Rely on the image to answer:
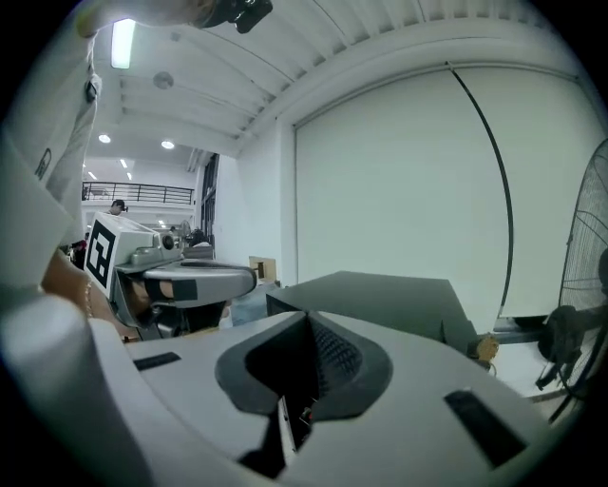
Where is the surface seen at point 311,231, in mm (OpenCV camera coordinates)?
(52, -99, 1355)

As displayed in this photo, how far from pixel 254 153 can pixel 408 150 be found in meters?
1.786

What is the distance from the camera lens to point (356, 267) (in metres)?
1.073

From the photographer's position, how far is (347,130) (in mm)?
1035

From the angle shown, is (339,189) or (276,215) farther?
(276,215)

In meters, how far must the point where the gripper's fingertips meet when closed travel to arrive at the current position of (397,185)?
1.053

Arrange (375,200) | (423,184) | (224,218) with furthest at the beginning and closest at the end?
1. (224,218)
2. (375,200)
3. (423,184)

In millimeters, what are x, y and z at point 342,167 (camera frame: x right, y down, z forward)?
(307, -619, 1102)

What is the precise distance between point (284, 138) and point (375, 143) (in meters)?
0.973

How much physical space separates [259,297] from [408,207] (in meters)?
1.337

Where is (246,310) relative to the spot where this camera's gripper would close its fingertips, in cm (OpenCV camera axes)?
(-46.4, 49.2, 92.9)

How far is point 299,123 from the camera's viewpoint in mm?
1359

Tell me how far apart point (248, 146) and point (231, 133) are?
0.413 m

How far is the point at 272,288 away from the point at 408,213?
1258 mm

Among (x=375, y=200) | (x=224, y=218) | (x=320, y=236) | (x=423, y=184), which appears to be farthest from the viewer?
(x=224, y=218)

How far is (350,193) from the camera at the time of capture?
1077mm

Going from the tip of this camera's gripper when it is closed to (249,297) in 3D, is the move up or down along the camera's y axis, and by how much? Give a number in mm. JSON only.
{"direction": "down", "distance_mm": 412}

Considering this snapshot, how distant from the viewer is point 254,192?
5.538 ft

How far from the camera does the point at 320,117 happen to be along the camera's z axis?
1.200m

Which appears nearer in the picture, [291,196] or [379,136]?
[379,136]

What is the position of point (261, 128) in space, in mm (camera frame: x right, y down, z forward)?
(-584, -1507, 1579)

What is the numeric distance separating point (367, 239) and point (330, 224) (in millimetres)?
346

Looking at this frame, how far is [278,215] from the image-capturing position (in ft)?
4.541

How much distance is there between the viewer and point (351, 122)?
99.4cm

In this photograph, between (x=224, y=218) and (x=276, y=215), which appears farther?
(x=224, y=218)

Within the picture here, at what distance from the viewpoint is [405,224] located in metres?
0.824

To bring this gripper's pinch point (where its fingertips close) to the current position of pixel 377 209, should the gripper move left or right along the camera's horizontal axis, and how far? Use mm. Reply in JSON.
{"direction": "right", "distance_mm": 517}
